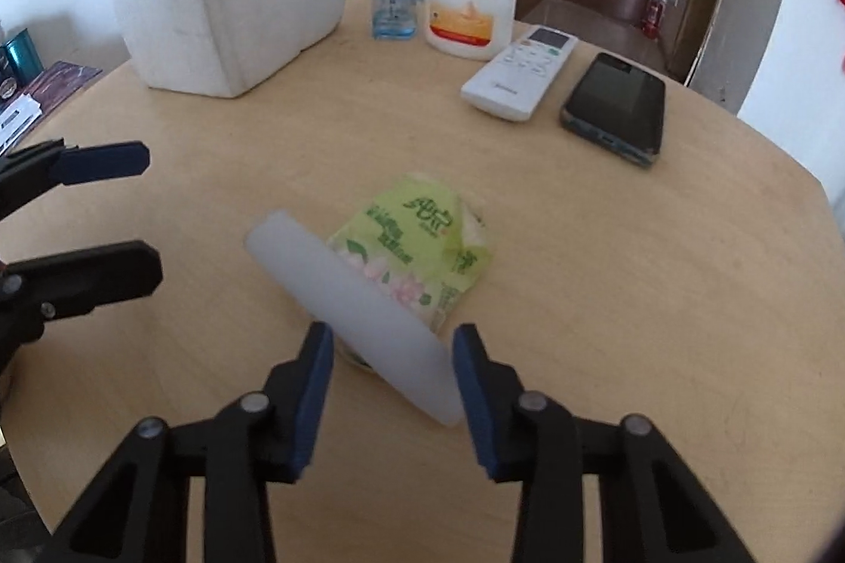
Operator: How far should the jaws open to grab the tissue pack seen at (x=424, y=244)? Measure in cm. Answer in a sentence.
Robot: Side to side, the width of the tissue pack seen at (x=424, y=244) is about 5.2 centimeters.
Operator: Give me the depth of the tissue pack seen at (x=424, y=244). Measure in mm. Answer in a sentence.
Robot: The tissue pack seen at (x=424, y=244) sits 133 millimeters from the camera.
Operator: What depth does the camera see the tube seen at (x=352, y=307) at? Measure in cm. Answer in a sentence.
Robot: The tube seen at (x=352, y=307) has a depth from the camera of 12.1 centimeters.
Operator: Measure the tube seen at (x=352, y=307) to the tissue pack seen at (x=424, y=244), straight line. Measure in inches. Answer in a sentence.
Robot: The direct distance between the tube seen at (x=352, y=307) and the tissue pack seen at (x=424, y=244) works out to 1.4 inches.
